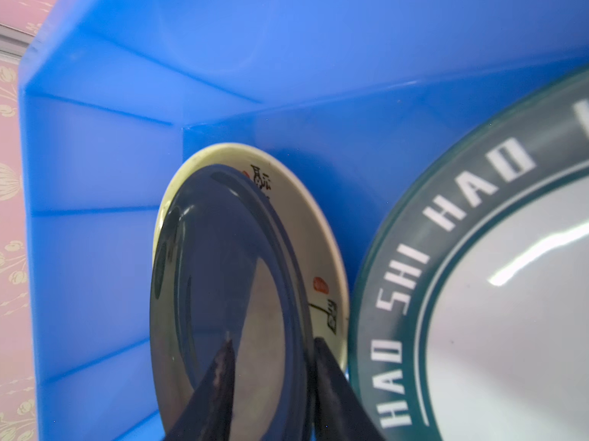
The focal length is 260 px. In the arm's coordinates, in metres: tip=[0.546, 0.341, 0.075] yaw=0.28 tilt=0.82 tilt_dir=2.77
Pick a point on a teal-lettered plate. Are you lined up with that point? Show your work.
Teal-lettered plate: at (496, 300)
Spot straight below the gripper: (313, 322)
Gap right in the picture ≈ 0.065 m
Gap up in the picture ≈ 0.022 m
Picture right, in the arm's axes = (cos(yaw), sin(yaw)) = (cos(0.28), sin(0.28)) = (0.961, 0.276)
Picture up, in the arm's axes = (-sin(yaw), cos(yaw)) = (-0.276, 0.961)
Move = gap right × picture right + gap up × picture up = 0.065 × (0.961, 0.276) + 0.022 × (-0.276, 0.961) = (0.056, 0.039) m
New position = tip + move = (0.546, 0.341) + (0.056, 0.039) = (0.602, 0.380) m
Length of the move = √(0.056² + 0.039²) = 0.068 m
Lined up (within 0.02 m)? 0.068 ≥ 0.02, so no
